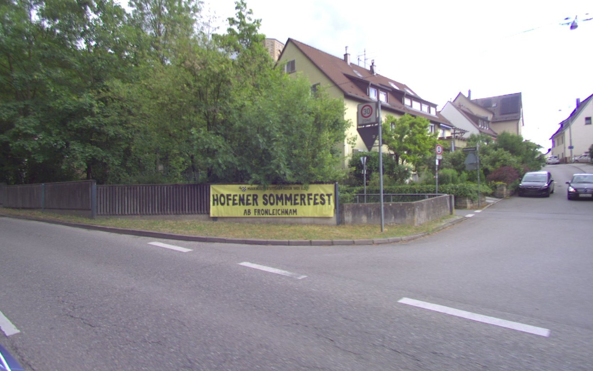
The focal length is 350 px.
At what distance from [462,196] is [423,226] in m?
9.10

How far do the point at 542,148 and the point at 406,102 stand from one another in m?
13.1

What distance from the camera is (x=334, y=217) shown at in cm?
1121

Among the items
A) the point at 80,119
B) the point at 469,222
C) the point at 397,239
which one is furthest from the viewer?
the point at 80,119

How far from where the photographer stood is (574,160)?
59.8 meters

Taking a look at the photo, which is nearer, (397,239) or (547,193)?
(397,239)

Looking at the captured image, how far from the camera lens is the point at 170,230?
9.10 meters

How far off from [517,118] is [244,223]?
55424 mm

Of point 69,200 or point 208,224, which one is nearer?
point 208,224

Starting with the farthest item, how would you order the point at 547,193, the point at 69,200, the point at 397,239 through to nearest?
the point at 547,193 > the point at 69,200 > the point at 397,239

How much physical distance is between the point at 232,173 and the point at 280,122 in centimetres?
243

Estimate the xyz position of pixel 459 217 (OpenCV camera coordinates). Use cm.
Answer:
(708, 134, 1580)

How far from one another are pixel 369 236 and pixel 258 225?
10.3 feet

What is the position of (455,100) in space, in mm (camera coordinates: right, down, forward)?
(25761, -13539, 58608)

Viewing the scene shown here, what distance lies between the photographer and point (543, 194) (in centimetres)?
2492

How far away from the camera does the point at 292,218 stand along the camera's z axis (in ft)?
36.8

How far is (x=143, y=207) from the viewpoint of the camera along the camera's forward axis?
11.3 meters

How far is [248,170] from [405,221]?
540 centimetres

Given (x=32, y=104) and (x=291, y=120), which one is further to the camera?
(x=32, y=104)

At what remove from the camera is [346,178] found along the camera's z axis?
11.7 metres

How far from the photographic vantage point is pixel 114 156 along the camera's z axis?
16866mm

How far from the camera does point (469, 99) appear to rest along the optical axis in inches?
2358

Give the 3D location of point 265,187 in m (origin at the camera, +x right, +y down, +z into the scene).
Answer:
(-0.99, 0.07, 11.03)
